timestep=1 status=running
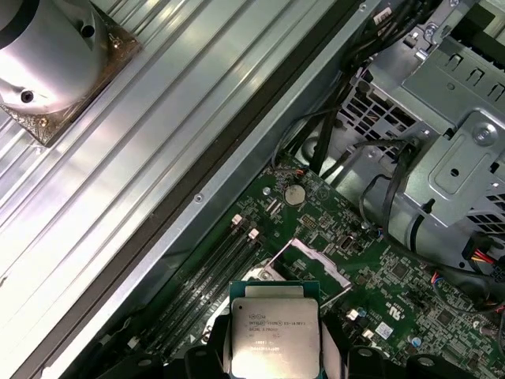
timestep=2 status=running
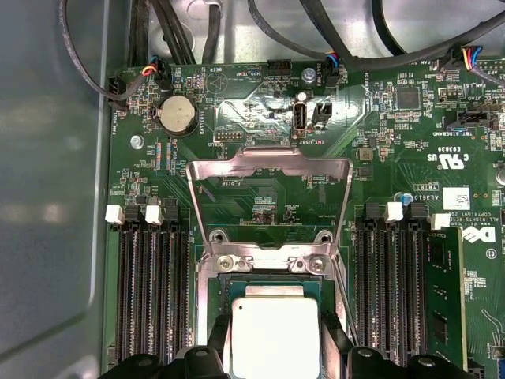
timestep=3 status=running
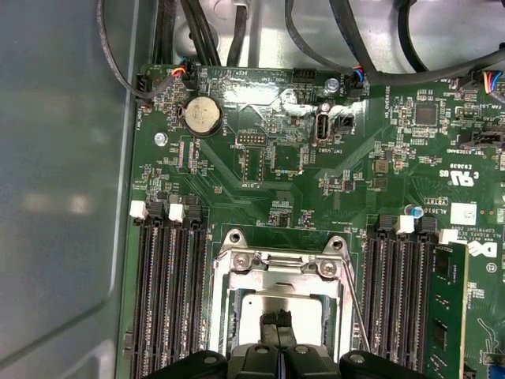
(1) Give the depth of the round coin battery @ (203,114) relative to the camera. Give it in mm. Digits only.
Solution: 171
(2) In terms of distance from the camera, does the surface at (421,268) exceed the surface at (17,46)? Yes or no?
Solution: Yes.
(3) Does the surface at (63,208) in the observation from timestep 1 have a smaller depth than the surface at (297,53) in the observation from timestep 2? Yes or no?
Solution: No.
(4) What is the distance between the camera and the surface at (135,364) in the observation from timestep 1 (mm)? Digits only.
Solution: 107
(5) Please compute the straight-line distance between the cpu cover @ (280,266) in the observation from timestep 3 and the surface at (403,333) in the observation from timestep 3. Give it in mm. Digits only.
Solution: 74
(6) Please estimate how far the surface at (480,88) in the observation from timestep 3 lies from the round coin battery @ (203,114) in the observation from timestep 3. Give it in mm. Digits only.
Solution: 151
